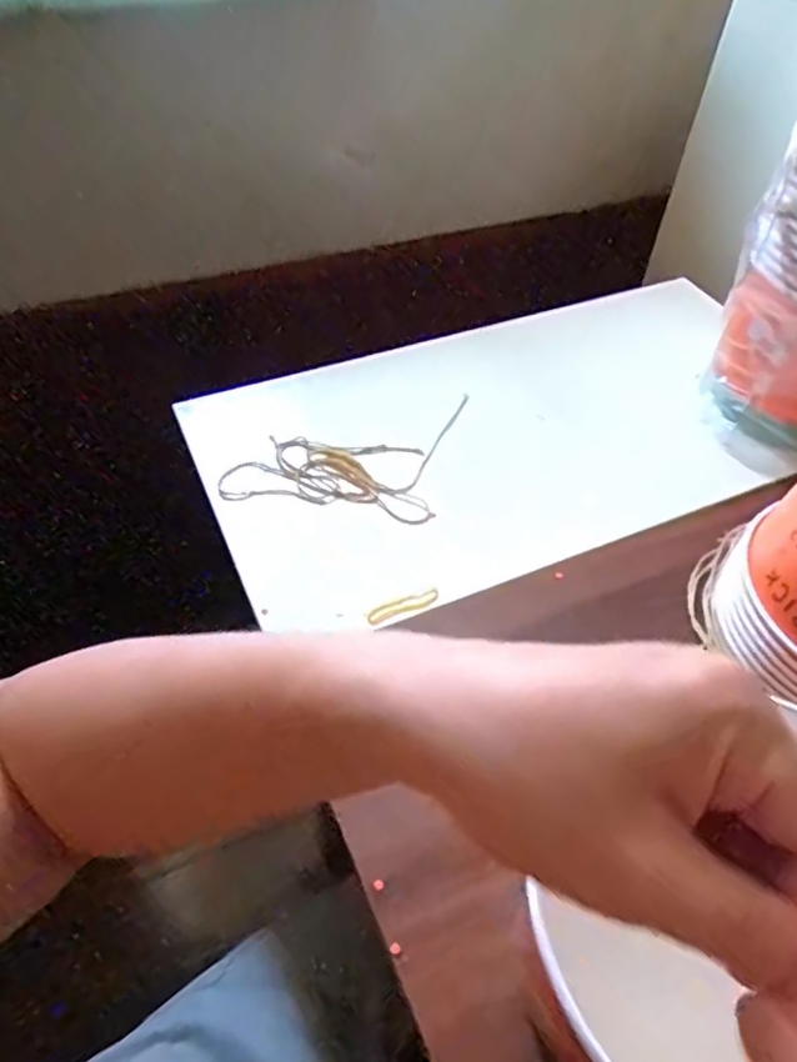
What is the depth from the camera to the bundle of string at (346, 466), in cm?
57.9
